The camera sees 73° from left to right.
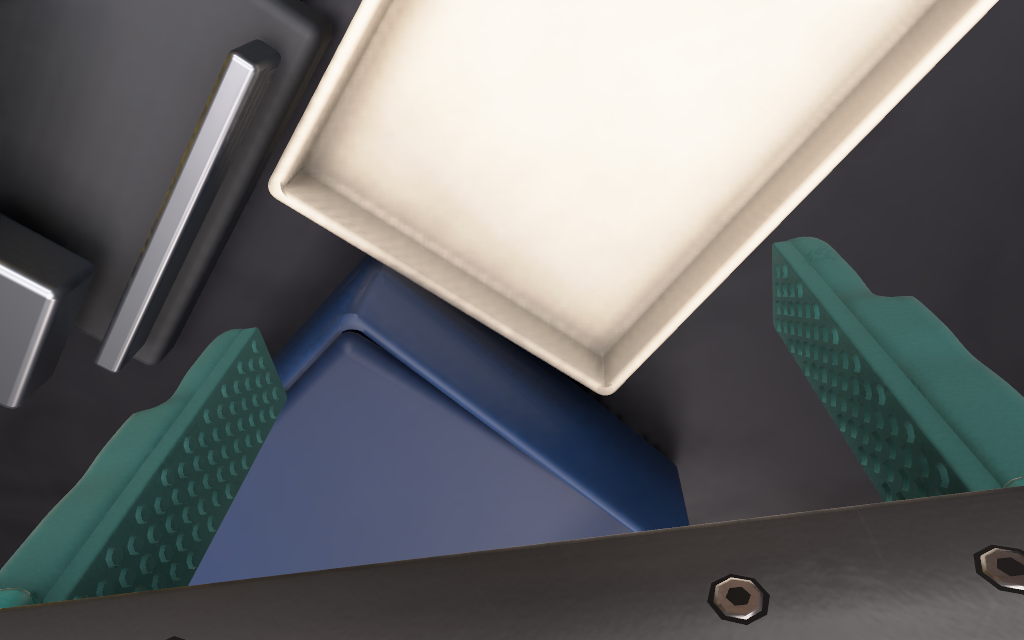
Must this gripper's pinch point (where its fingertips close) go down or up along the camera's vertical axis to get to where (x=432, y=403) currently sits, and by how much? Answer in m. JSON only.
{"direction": "down", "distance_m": 0.021}

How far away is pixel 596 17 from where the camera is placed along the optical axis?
17.9cm

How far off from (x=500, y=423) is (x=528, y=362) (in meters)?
0.039

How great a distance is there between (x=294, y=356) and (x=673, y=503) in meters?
0.134

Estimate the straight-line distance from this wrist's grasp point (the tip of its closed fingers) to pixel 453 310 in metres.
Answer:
0.063

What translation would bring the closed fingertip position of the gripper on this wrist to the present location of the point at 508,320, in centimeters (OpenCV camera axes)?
(-0.1, -0.1, 5.9)

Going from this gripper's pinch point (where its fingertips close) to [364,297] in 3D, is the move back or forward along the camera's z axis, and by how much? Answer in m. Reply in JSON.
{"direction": "forward", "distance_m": 0.032}

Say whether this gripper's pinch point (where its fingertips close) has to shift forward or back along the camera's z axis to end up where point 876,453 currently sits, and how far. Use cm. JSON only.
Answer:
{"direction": "back", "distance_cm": 4.9}

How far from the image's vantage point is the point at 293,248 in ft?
0.732

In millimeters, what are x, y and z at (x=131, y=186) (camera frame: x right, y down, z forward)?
(-108, -38, 198)

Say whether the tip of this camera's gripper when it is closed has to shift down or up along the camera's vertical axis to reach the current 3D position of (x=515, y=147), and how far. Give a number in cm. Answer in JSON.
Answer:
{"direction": "up", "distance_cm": 5.0}

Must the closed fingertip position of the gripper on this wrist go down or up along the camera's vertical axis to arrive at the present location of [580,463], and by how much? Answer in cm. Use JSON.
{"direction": "down", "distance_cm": 4.2}

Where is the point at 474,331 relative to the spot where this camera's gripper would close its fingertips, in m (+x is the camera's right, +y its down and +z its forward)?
(-0.012, 0.002, 0.062)

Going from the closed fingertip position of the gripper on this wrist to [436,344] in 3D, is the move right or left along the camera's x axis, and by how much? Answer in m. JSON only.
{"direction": "left", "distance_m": 0.021}

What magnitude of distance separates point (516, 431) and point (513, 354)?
3.5cm

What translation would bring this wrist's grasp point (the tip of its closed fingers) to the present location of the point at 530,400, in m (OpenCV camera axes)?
(0.005, 0.023, 0.059)

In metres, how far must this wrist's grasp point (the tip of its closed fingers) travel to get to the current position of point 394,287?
0.057

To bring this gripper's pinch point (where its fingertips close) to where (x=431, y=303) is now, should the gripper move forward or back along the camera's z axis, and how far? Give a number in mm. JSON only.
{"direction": "forward", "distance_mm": 54}

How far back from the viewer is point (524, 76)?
0.616ft

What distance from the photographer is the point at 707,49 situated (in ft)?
0.596
